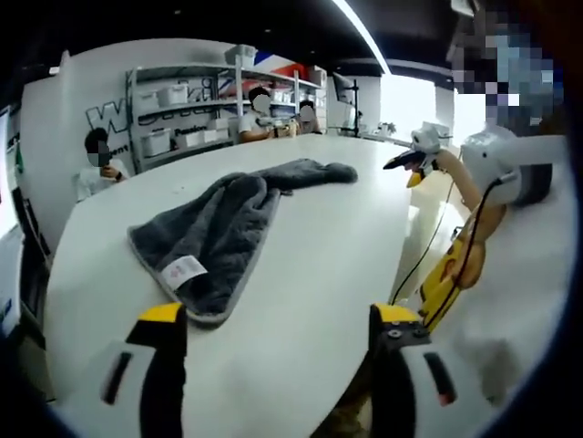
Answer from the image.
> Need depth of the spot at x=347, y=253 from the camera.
About 273 mm.
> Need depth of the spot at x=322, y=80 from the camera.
About 4137 mm.
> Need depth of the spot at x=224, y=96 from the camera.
About 2736 mm.
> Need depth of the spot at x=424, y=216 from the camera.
About 1969 mm.
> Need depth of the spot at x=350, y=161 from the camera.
About 798 mm.
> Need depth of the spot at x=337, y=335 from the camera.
About 161 mm.
